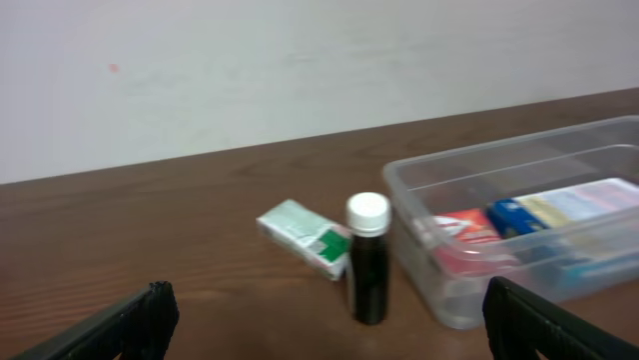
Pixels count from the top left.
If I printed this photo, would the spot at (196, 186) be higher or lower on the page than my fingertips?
higher
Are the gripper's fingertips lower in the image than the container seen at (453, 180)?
yes
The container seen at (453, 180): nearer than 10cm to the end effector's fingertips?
no
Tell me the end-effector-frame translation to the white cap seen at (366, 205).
3.2cm right, 4.6cm down and 13.0cm forward
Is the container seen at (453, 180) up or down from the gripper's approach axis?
down
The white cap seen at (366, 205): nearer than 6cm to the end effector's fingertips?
no
